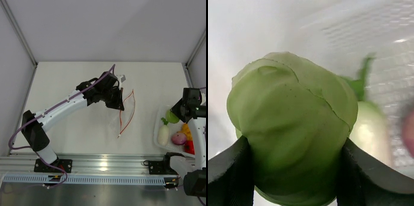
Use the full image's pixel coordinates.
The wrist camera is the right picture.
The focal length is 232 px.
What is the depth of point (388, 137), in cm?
30.4
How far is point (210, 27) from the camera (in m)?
0.409
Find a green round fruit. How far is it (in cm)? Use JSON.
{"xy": [295, 125], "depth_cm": 11.3}
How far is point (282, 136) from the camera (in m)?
0.113
